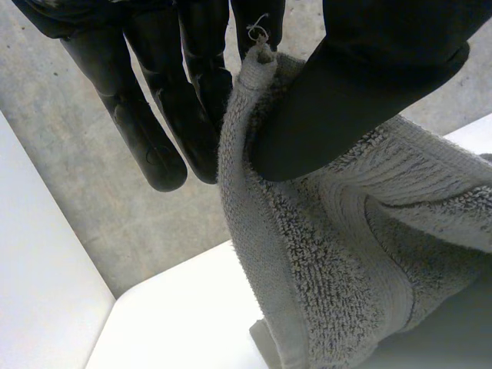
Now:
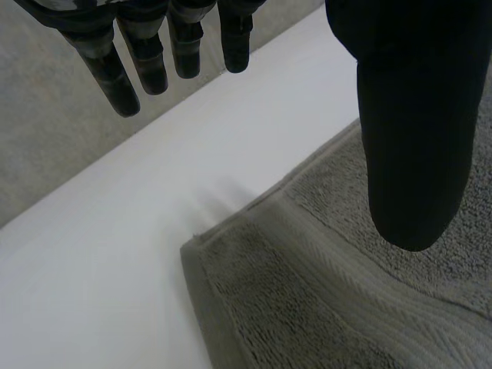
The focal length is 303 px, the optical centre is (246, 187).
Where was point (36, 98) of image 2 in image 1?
[181, 194]
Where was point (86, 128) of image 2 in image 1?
[209, 221]
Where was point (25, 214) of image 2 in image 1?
[148, 282]
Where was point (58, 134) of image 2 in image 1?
[188, 223]
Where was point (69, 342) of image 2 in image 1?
out of view
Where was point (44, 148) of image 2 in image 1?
[176, 232]
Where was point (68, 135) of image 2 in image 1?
[195, 224]
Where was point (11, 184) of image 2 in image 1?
[145, 256]
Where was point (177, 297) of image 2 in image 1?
out of view
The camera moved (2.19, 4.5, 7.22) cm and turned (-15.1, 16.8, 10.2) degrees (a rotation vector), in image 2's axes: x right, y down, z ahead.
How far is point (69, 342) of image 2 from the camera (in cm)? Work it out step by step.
In image 1: out of view, so can't triangulate
Depth by eye ≈ 26.4 cm
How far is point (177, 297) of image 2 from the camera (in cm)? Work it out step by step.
In image 1: out of view, so can't triangulate
Depth by eye ≈ 25.5 cm
